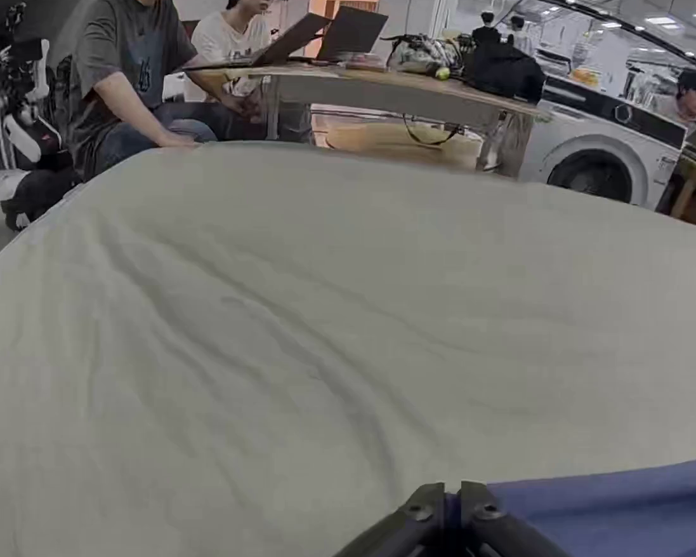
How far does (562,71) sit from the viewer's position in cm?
107.5

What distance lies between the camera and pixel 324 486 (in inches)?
8.69

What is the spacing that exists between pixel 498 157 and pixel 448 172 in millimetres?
575

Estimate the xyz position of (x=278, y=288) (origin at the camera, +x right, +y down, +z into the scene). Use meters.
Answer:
(-0.077, 0.009, 0.396)

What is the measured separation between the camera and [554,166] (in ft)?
3.58

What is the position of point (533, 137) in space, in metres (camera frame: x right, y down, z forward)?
(0.587, -0.495, 1.047)

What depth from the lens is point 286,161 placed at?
0.78m

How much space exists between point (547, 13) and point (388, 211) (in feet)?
26.00

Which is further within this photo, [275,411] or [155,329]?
[155,329]

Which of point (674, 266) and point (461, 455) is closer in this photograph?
point (461, 455)

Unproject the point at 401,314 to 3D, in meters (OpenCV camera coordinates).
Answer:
(0.054, 0.037, 0.364)

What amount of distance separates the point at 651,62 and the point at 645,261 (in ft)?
26.91

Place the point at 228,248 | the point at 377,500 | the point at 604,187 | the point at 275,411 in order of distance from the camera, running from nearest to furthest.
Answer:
the point at 377,500 → the point at 275,411 → the point at 228,248 → the point at 604,187

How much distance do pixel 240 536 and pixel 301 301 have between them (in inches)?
9.18

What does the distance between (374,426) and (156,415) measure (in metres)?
0.18

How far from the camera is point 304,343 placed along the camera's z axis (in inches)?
12.91

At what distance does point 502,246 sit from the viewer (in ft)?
1.63

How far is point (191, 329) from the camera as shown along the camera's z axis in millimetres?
341

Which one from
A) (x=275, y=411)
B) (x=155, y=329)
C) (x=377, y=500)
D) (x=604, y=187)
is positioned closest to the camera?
(x=377, y=500)

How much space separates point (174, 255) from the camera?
1.480 ft

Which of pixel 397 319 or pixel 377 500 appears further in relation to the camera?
pixel 397 319

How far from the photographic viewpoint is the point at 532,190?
2.479 feet

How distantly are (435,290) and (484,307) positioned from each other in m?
0.06
